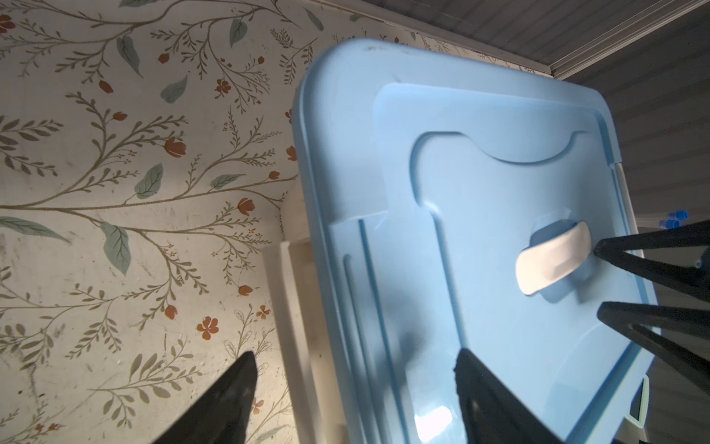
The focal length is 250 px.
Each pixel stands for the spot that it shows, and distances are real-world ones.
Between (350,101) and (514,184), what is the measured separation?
0.115 metres

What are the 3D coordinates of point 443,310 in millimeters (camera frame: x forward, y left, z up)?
(111, -39, -37)

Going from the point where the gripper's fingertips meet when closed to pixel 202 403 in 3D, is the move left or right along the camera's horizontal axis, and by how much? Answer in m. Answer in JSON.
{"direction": "left", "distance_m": 0.041}

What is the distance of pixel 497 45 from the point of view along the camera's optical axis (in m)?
0.557

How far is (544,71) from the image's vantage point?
64.5 centimetres

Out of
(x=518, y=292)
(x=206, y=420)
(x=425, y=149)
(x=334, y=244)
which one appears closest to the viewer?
(x=206, y=420)

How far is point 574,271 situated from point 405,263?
15.4 cm

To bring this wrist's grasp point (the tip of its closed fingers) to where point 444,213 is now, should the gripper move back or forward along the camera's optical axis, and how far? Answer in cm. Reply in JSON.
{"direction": "forward", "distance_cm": 2.5}

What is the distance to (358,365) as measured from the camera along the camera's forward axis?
87mm

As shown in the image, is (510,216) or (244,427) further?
(510,216)

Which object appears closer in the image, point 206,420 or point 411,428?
point 206,420

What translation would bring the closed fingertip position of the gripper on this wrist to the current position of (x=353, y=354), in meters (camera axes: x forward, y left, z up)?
(-0.007, 0.000, 0.008)

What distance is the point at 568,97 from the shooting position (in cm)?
20.0

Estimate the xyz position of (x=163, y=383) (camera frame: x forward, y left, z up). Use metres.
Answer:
(0.197, 0.152, -0.119)

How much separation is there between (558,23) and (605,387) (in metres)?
0.656

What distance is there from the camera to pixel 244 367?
84mm

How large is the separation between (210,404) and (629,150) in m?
0.909

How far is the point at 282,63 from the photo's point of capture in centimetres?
28.0

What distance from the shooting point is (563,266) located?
0.547ft

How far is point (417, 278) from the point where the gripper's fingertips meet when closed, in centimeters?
4.1

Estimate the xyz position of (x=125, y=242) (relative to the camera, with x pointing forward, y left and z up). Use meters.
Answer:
(0.196, 0.182, -0.015)

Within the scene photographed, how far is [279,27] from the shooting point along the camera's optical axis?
28.4cm

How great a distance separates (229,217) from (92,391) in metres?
0.147

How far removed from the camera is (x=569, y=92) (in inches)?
7.96

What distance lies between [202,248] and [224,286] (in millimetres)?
37

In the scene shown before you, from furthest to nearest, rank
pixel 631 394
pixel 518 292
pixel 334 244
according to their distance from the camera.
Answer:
pixel 631 394
pixel 518 292
pixel 334 244

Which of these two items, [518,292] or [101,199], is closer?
[518,292]
